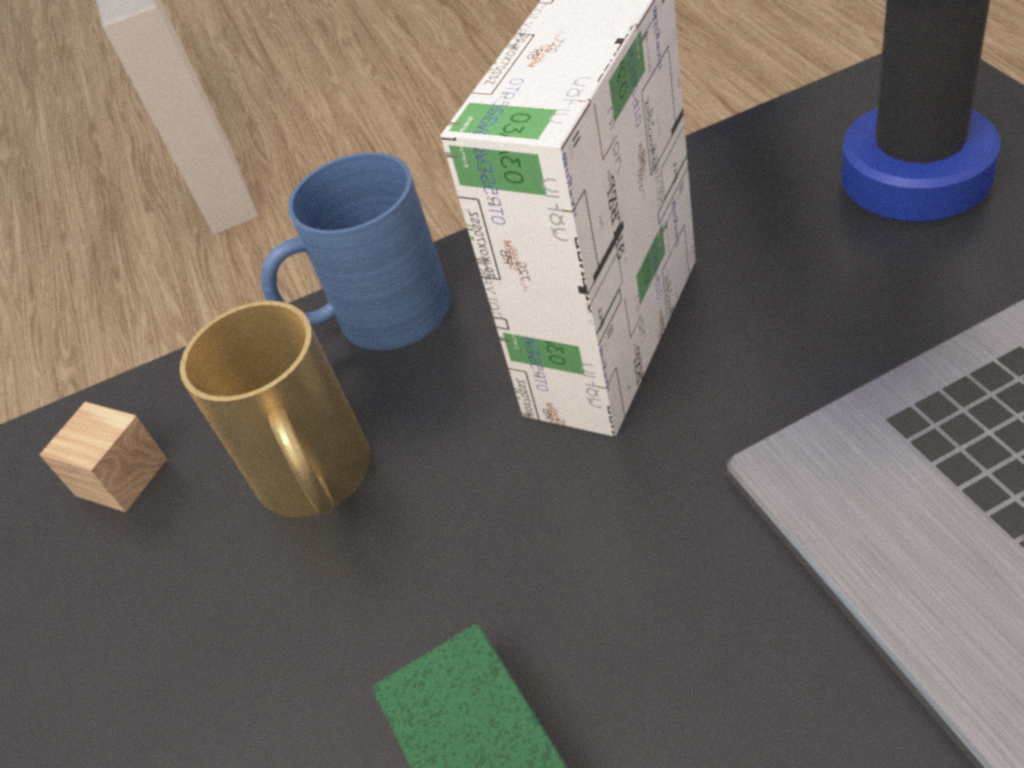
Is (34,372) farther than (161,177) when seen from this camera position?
No

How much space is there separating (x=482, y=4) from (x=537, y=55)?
2.266 meters

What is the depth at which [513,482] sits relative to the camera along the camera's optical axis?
0.589 metres

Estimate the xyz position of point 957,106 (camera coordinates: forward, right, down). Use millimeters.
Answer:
(623, 276, -172)

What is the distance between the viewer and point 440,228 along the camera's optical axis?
6.621ft

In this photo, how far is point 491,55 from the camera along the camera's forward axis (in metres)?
2.429

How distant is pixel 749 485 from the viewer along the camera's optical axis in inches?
21.31

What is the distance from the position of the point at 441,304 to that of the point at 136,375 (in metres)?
0.227

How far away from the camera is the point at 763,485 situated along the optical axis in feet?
1.770

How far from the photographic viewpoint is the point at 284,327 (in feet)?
1.910

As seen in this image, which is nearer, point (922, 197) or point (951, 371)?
point (951, 371)

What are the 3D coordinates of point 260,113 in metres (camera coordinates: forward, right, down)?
(2.461, -0.616, -0.662)

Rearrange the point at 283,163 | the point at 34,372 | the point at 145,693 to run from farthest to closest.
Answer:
the point at 283,163 → the point at 34,372 → the point at 145,693

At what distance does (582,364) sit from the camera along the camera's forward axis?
0.556 meters

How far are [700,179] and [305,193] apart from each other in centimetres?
28.8

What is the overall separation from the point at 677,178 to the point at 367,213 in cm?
21.8

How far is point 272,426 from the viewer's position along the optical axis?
0.528 metres
